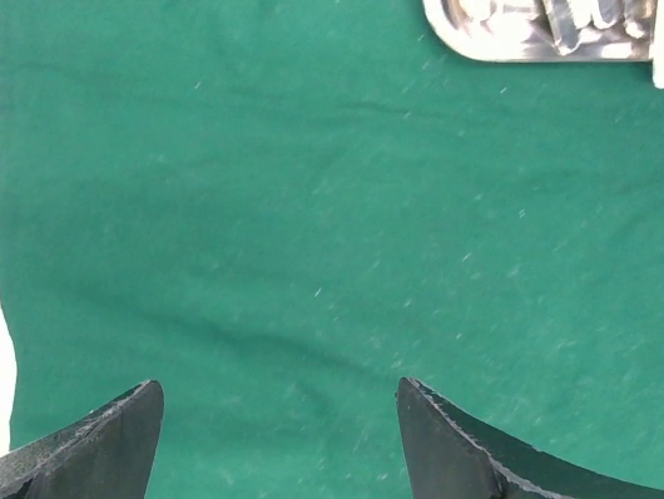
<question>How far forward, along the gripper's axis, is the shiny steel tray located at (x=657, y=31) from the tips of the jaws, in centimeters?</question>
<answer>18.1 cm</answer>
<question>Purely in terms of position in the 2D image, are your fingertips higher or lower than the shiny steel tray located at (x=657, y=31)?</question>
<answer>lower</answer>
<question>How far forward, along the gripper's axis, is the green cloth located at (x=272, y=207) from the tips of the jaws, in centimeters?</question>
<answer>12.6 cm</answer>
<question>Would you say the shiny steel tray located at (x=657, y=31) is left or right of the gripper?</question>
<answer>right</answer>
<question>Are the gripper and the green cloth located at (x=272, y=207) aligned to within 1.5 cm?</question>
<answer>no</answer>
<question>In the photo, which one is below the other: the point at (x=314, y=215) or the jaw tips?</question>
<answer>the jaw tips</answer>
